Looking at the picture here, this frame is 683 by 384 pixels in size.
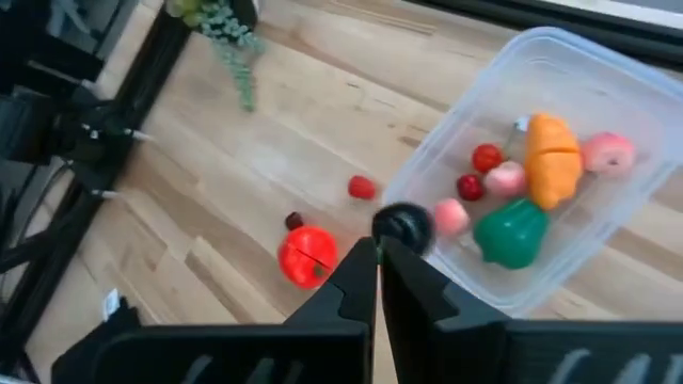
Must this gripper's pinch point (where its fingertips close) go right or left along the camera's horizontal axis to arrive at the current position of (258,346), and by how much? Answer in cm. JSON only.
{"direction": "left", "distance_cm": 2.0}

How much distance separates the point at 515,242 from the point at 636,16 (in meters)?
0.209

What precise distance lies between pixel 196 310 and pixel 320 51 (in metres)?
0.356

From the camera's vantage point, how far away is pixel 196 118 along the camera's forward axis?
499mm

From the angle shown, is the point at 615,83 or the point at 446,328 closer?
the point at 446,328

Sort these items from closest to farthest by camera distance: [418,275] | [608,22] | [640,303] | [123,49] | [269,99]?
[418,275] < [640,303] < [608,22] < [269,99] < [123,49]

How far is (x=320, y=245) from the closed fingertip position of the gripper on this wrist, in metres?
0.224

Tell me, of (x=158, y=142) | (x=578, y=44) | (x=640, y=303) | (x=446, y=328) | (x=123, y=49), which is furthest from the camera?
(x=123, y=49)

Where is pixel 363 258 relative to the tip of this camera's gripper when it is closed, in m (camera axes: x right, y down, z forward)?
(-0.007, -0.002, -0.022)

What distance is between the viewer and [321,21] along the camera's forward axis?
16.93 inches

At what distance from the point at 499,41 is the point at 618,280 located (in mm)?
230

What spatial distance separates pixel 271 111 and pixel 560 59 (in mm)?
317

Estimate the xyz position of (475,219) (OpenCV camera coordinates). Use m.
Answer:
(0.113, 0.024, 0.309)

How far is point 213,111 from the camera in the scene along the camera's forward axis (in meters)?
0.486

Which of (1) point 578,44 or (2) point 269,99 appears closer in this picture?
(1) point 578,44

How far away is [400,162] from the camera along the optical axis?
0.350m

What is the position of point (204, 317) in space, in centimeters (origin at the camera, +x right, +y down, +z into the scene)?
(-17.7, 15.3, 42.3)

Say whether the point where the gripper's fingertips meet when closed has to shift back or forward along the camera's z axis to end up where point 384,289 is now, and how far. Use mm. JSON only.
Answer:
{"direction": "back", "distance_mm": 19}

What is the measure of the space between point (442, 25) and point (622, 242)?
0.847 ft

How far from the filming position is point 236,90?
47.4cm

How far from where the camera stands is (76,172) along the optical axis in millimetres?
557

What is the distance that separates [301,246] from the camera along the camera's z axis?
0.324 m

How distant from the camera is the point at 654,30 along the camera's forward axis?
26.0cm

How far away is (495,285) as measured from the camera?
293 millimetres

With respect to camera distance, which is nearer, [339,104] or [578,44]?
[578,44]

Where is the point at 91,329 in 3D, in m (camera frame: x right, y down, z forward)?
(-0.387, 0.205, 0.515)

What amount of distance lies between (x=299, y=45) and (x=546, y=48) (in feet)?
0.982
